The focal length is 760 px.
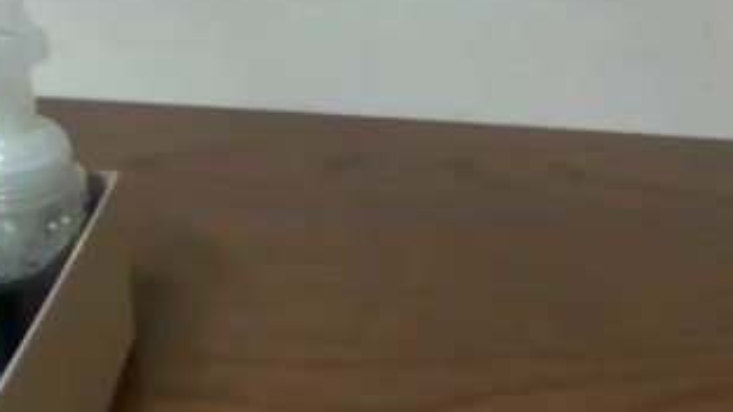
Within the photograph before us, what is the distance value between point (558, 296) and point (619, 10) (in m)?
0.263

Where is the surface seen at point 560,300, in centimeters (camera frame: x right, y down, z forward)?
(10.7, 5.3, 42.5)

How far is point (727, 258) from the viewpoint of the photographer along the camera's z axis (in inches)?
18.71

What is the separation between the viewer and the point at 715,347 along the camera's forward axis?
1.306ft

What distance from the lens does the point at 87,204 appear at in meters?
0.307

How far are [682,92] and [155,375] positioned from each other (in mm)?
471

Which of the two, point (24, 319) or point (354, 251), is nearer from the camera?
point (24, 319)

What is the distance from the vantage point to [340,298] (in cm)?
41.1

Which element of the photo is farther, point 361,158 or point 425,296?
point 361,158

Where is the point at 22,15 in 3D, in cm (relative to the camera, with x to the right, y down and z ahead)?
(-26.6, -14.7, 57.5)

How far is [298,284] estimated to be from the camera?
41.9 cm

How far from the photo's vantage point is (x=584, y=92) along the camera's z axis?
0.614m

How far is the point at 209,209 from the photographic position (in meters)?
0.479

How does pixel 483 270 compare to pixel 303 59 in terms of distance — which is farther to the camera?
pixel 303 59

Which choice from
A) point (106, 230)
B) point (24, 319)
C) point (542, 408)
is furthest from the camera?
point (542, 408)

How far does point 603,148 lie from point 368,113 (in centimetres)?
18.7

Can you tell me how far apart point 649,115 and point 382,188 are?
0.249 meters

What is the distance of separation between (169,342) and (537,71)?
0.372m

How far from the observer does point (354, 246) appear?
454mm

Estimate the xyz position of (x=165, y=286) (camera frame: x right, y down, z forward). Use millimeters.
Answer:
(-109, 44, 407)

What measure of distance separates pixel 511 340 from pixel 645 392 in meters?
0.067

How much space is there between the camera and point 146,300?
0.396m

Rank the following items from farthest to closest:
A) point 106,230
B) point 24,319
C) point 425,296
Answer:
point 425,296 → point 106,230 → point 24,319
